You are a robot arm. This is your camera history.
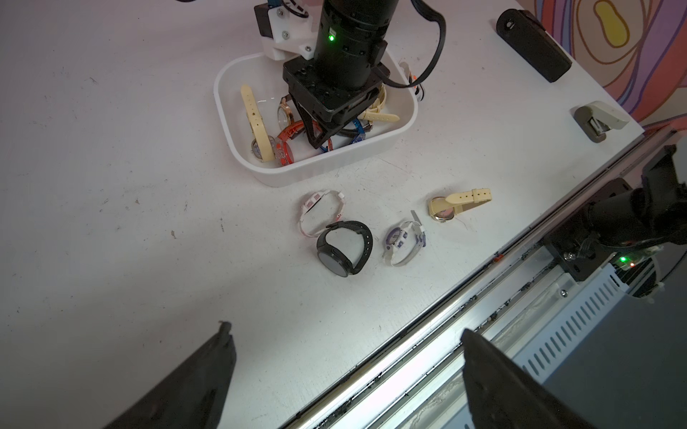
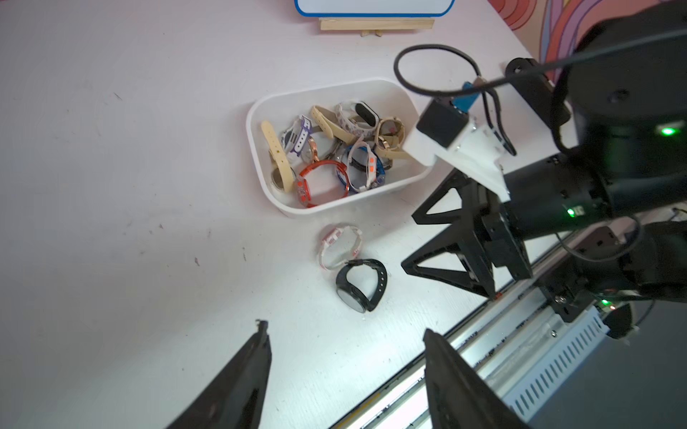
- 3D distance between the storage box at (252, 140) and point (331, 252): 17.0 cm.
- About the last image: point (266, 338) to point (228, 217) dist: 26.7 cm.
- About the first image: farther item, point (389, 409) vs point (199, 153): Point (199, 153).
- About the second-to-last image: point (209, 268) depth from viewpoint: 28.5 cm.
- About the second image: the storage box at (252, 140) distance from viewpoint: 29.6 cm.
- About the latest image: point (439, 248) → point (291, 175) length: 20.0 cm.
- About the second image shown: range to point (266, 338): 9.0 cm.
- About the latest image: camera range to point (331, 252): 33.4 cm.
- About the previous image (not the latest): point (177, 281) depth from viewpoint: 27.7 cm.
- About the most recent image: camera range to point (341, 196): 36.2 cm.
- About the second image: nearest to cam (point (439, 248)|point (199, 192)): Point (439, 248).
